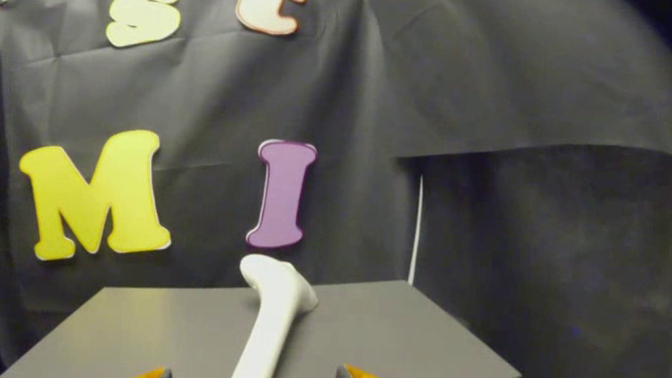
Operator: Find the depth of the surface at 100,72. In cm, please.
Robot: 59.5
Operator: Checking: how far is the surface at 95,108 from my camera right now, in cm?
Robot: 59.2
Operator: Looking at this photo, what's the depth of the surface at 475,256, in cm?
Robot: 57.1
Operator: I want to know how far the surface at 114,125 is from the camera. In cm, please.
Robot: 61.1
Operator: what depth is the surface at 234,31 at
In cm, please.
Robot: 69.9
